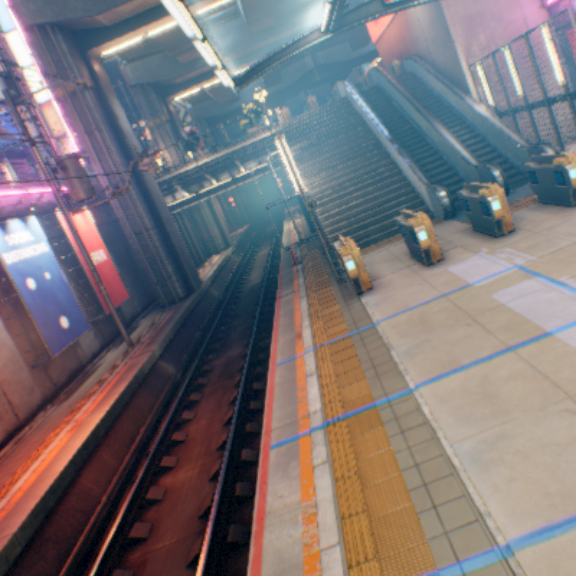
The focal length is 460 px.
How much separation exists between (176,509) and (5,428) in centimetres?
621

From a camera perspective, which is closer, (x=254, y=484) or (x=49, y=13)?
(x=254, y=484)

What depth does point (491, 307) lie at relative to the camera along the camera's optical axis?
27.6ft

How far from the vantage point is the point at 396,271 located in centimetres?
1279

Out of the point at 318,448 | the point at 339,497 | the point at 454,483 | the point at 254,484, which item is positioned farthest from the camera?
the point at 254,484

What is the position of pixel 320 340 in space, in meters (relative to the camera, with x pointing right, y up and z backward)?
(0.74, -1.11, -10.45)

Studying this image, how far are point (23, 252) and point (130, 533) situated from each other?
9639 mm

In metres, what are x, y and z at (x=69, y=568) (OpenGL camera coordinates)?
(-3.71, -4.71, -8.55)

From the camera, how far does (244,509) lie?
8.33 metres

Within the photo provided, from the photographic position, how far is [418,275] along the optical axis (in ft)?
38.4

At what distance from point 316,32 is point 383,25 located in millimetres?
17036

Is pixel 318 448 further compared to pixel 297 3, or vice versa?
pixel 297 3

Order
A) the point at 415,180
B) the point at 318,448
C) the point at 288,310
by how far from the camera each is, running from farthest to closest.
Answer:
the point at 415,180 > the point at 288,310 > the point at 318,448

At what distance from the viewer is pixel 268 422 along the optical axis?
318 inches

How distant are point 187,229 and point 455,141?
70.0ft

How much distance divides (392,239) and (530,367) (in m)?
10.6

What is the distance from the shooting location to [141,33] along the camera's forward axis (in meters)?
21.0

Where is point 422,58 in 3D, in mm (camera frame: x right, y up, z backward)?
(7114, 12161, -22928)

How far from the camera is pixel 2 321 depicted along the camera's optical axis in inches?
539

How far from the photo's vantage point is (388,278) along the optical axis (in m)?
12.5

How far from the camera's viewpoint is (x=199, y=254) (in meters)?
34.2

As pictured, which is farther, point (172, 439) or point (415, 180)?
point (415, 180)

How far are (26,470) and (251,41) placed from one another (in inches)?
1210
